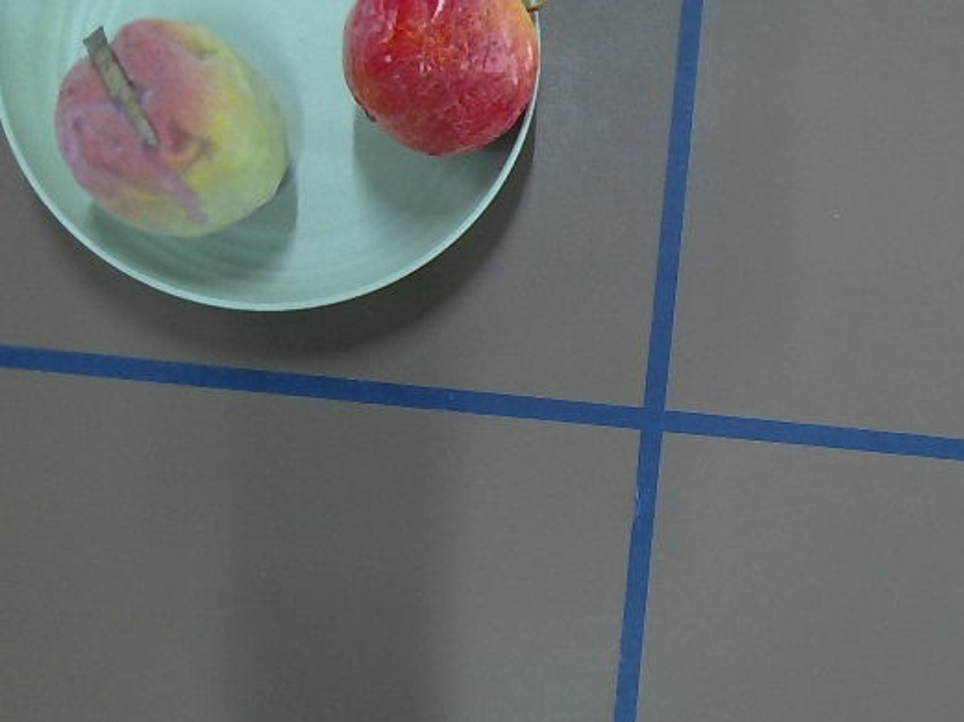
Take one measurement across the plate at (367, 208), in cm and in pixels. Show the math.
Actual span ≈ 20.4 cm
Edge pixels: (15, 155), (517, 155)
Span in the image = 517 - 15 = 502 px
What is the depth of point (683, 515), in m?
0.401
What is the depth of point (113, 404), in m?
0.380
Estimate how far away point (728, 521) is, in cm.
40.3
